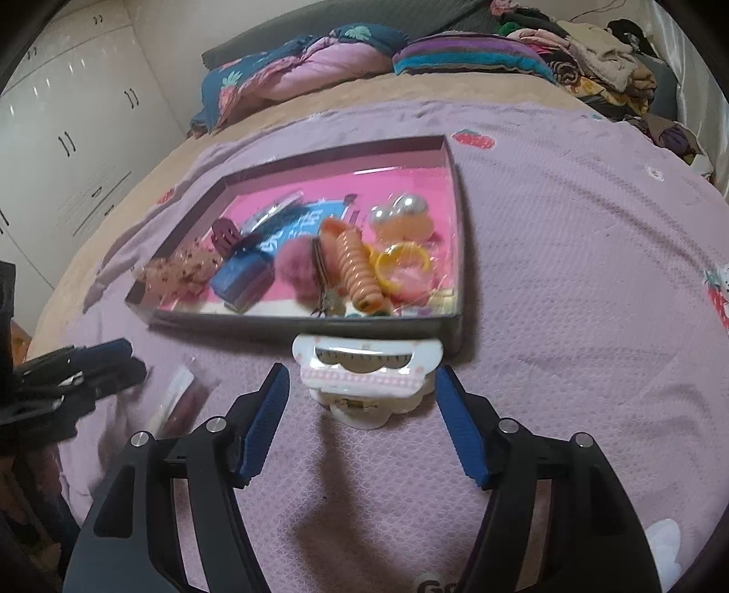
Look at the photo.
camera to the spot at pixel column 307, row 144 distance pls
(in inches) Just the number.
15.5
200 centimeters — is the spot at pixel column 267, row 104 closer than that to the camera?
yes
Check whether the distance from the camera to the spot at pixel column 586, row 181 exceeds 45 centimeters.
no
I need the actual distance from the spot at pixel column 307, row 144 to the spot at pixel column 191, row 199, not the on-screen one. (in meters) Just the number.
0.209
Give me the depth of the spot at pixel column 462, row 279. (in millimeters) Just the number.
138
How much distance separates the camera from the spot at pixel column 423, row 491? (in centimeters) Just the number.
10.6
